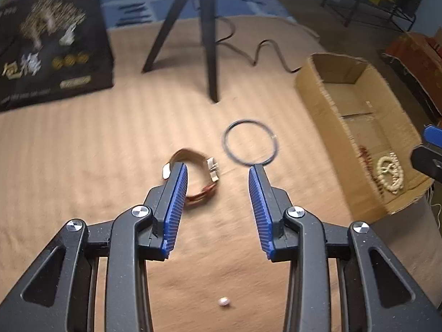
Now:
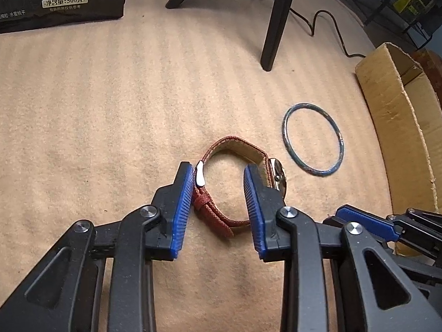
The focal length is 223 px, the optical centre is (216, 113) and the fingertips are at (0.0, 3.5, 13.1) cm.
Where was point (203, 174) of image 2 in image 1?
[170, 172]
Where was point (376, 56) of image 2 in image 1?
[304, 68]
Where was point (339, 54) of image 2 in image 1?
[281, 73]
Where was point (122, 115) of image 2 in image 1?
[121, 146]
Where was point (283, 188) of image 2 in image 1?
[217, 174]
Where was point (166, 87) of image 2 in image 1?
[145, 126]
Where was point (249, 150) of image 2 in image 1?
[196, 155]
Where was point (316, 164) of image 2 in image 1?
[251, 159]
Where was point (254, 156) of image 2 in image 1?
[199, 159]
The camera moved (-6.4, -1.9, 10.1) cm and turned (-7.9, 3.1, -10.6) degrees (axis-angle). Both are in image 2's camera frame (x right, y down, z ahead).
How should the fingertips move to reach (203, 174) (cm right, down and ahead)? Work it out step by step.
Match in image 1: (170, 172)
Lens distortion: small
Without the rotation = (170, 172) rotated by (7.9, -3.1, 10.6) degrees = (151, 130)
Parallax in x = 151 − 203 = -52 px
Pixels from centre = 151 − 216 = -65 px
Depth = (focal length × move right − pixels from centre × move ahead) / parallax = (223 × (-6.4) − (-65) × 10.1) / (-52) = (-1427.2 − (-656.5)) / (-52) = -770.7 / (-52) = 14.8 cm
Right of the camera = (x − centre x) × depth / focal length = (203 − 216) × 14.8 / 223 = -0.9 cm
Down from the camera = (y − centre y) × depth / focal length = (174 − 113) × 14.8 / 223 = 4.0 cm
From the fingertips = (right, down, depth) − fingertips = (-0.9, 4.0, 14.8) − (0.0, 3.5, 13.1) = (-0.9, 0.5, 1.7) cm
Would the fingertips close on that exact spot? no
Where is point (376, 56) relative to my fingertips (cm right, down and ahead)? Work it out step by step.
Match in image 1: (304, 68)
Lens distortion: too large to triangulate
Depth by eye ≈ 21.7 cm
Right of the camera ≈ 19.9 cm
Down from the camera ≈ -6.9 cm
From the fingertips = (right, down, depth) − fingertips = (19.9, -6.9, 21.7) − (0.0, 3.5, 13.1) = (19.9, -10.4, 8.6) cm
Would the fingertips close on that exact spot? no
